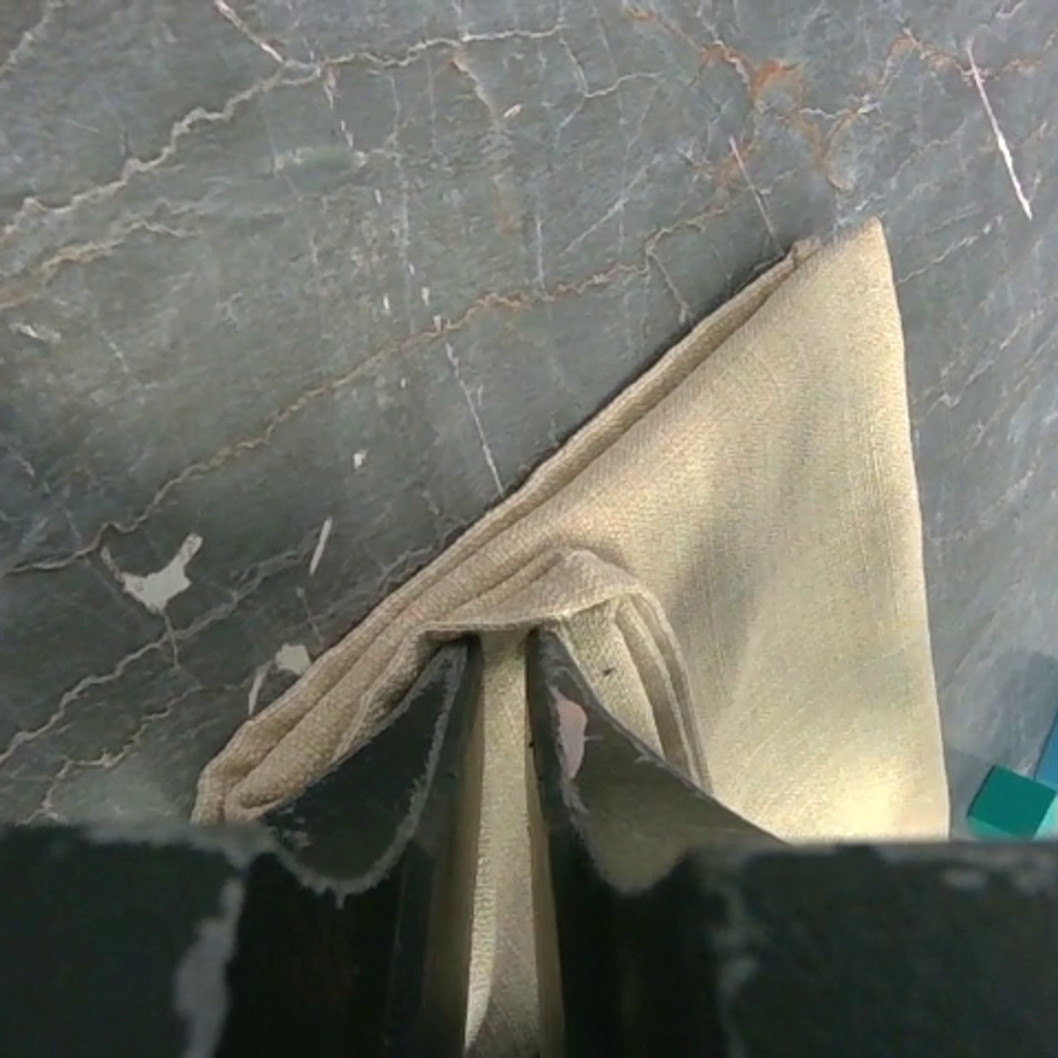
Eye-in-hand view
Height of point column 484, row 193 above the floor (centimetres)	0.0
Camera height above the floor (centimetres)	10.9
